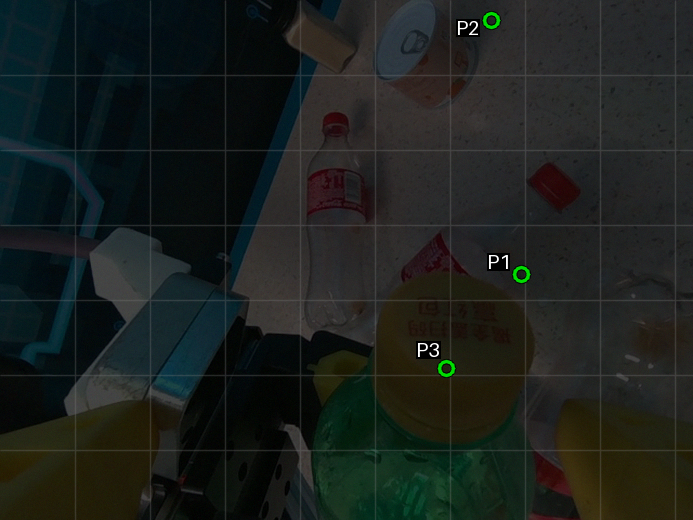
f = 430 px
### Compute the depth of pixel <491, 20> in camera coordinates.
383 mm

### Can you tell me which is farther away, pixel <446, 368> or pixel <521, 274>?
Pixel <521, 274>

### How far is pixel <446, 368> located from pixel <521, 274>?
269 mm

